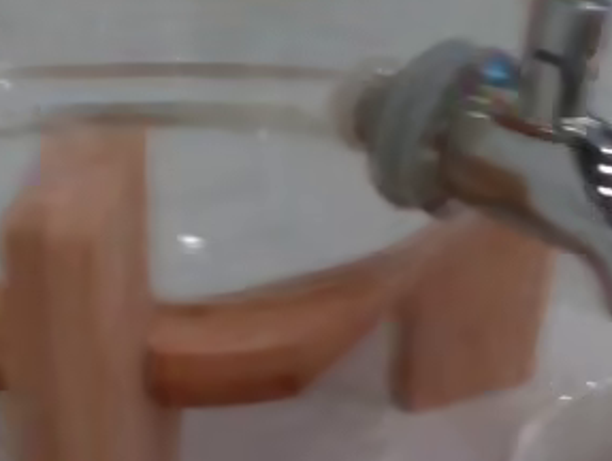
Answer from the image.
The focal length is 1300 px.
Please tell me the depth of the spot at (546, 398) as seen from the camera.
Approx. 37.5 cm.
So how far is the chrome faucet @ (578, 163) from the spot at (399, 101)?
Approx. 3.3 cm.
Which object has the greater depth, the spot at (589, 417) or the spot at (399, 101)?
The spot at (589, 417).
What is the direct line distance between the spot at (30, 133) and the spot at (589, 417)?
Approx. 12.6 cm.
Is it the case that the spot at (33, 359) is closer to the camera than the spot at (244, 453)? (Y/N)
Y.
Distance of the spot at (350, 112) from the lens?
Approx. 22.6 cm.
